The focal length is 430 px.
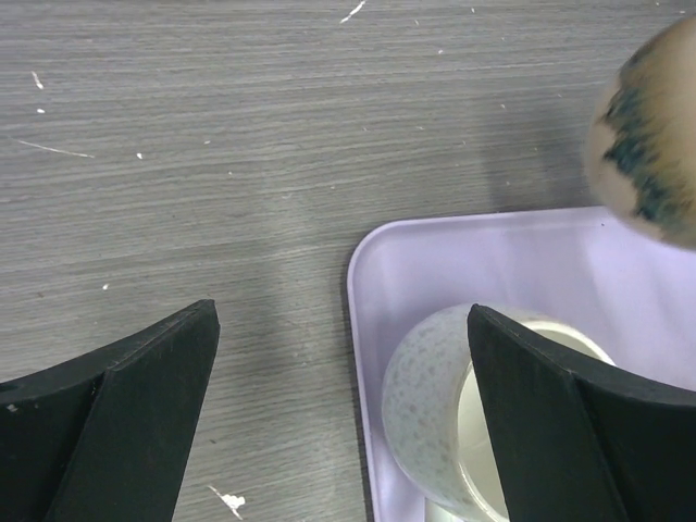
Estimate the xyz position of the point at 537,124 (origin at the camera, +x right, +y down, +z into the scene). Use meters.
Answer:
(0.126, -0.092, 0.281)

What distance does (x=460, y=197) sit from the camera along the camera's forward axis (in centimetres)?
26.2

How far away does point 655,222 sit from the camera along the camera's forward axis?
0.178 m

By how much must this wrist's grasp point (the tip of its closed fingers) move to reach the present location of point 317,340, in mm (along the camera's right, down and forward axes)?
(-15, 26, 83)

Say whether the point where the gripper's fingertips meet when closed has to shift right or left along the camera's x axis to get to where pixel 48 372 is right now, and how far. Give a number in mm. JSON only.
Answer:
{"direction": "left", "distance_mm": 58}

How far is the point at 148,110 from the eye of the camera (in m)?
0.235

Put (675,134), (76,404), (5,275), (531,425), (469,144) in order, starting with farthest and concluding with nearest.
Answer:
(469,144) → (5,275) → (675,134) → (531,425) → (76,404)

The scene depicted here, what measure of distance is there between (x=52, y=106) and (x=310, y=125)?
139 millimetres

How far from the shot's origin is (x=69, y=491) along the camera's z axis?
0.071 metres

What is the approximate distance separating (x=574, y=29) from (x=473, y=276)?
20.0 centimetres

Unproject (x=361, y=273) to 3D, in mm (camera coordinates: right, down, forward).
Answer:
(7, 6, 239)

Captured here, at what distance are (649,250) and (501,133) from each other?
126mm

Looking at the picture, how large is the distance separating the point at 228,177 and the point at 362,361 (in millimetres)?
126

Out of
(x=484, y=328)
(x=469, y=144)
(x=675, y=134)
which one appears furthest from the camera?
(x=469, y=144)

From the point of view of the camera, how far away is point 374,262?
0.242m

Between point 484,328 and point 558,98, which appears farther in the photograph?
point 558,98

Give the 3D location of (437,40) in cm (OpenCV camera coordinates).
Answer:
(5.9, -14.5, 27.7)

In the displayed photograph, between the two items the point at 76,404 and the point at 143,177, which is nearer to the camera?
the point at 76,404

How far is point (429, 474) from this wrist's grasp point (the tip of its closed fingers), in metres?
0.070

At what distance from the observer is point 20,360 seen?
20.5 centimetres

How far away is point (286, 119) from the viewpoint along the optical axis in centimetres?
24.9

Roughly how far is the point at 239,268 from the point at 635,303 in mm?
247

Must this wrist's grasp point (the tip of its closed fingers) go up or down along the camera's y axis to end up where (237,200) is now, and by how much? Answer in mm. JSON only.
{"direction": "up", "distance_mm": 51}

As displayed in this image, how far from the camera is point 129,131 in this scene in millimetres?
231

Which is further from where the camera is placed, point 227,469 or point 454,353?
point 227,469

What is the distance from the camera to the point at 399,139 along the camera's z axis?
26.0 cm

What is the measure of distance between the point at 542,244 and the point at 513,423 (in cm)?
18.3
